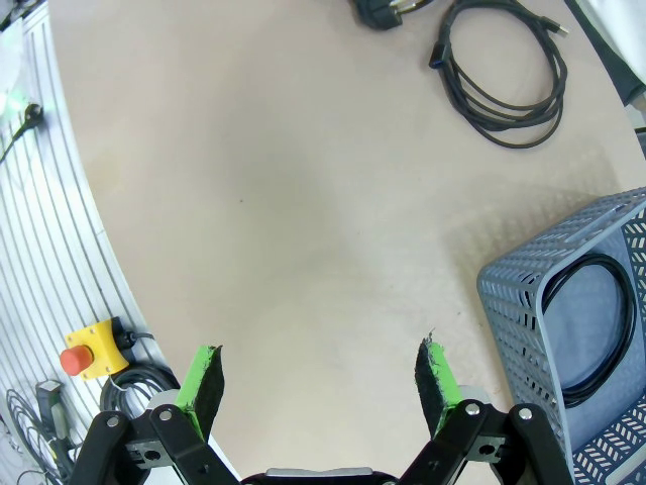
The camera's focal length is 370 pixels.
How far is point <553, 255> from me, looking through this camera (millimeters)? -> I'd say 224 mm.
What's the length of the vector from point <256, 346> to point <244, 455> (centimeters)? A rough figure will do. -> Straight line: 13 cm.
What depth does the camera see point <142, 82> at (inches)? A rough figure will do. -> That's 12 in.
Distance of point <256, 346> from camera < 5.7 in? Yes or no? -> No
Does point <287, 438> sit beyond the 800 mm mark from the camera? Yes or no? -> No
